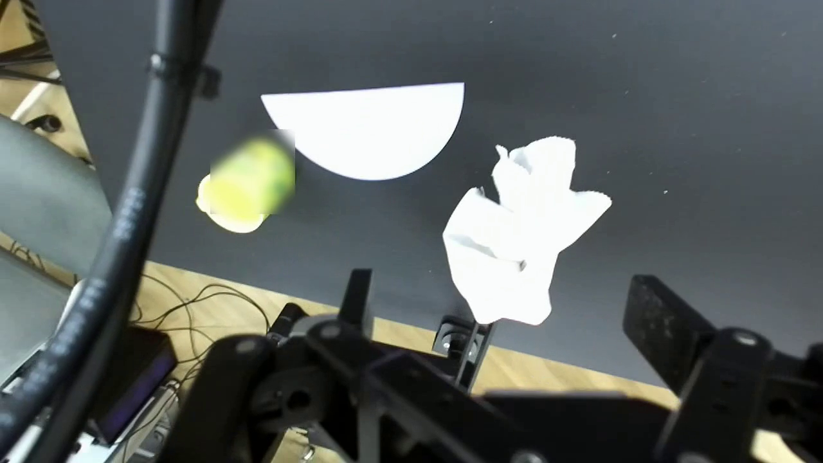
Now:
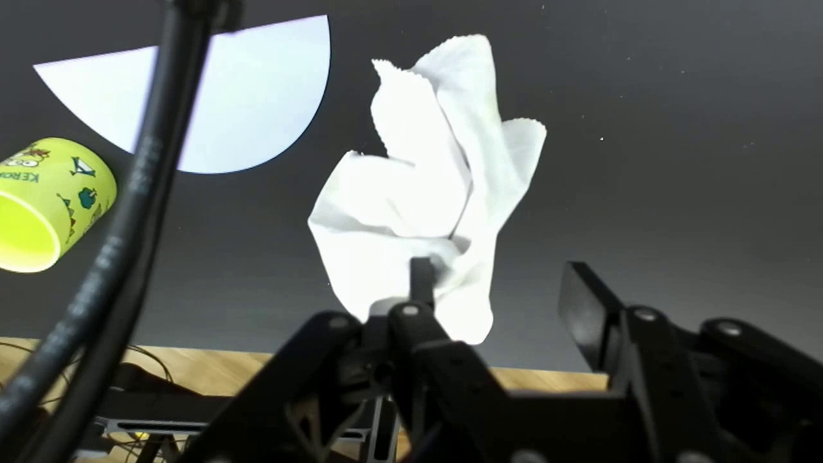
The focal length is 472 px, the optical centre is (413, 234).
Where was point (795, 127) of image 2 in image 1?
out of view
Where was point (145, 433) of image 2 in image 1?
hidden
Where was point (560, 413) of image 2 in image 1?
on the gripper
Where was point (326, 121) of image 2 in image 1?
[451, 154]
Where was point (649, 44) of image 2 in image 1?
[713, 126]
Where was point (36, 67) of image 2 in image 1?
[262, 96]
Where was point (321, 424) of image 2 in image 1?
on the gripper
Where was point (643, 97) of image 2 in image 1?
[705, 165]
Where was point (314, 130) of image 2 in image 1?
[441, 158]
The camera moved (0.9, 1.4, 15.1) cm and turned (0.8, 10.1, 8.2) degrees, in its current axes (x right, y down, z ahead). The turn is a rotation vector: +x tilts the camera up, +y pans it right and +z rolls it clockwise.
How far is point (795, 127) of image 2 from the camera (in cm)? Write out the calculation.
Match in image 1: out of view, so can't triangulate
Depth ≈ 42.5 cm
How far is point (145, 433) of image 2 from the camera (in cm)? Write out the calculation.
Match in image 1: hidden, so can't triangulate
Depth ≈ 38.2 cm
